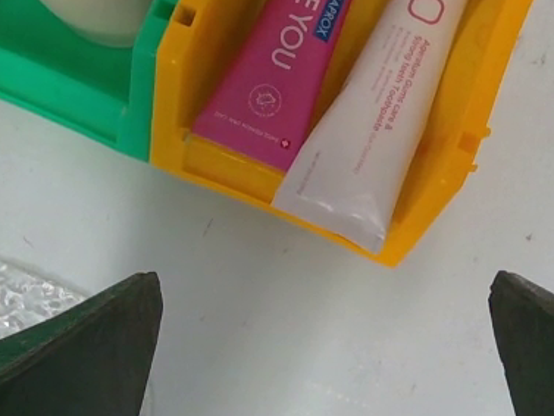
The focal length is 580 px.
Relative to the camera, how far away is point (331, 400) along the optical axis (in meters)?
0.286

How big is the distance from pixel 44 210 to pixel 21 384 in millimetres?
227

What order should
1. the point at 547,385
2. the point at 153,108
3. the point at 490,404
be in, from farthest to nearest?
the point at 490,404, the point at 153,108, the point at 547,385

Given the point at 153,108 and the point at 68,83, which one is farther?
the point at 68,83

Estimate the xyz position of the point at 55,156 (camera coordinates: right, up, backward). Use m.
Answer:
(-0.110, 0.026, -0.298)

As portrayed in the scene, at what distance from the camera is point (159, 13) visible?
218 millimetres

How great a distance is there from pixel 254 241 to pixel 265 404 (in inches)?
3.23

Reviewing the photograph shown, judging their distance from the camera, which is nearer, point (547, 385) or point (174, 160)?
point (547, 385)

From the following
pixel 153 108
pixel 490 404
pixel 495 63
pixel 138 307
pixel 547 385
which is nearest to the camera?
pixel 547 385

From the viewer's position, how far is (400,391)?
28.3 cm

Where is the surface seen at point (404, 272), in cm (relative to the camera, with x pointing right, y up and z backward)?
(6.4, -3.3, -28.4)

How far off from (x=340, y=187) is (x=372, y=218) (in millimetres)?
18

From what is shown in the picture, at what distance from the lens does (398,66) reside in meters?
0.237

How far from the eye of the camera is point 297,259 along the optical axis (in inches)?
11.34

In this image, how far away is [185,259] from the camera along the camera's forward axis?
0.292 m

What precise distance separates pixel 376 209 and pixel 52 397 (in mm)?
160

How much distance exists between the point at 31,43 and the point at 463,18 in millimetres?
209

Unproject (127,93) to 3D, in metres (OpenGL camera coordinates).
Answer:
(-0.065, 0.050, -0.258)

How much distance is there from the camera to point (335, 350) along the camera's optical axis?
0.286m

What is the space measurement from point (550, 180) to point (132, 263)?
0.703ft

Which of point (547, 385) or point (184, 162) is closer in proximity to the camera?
point (547, 385)

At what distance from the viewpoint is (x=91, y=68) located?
293 millimetres

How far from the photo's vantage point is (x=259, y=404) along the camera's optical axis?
288 mm
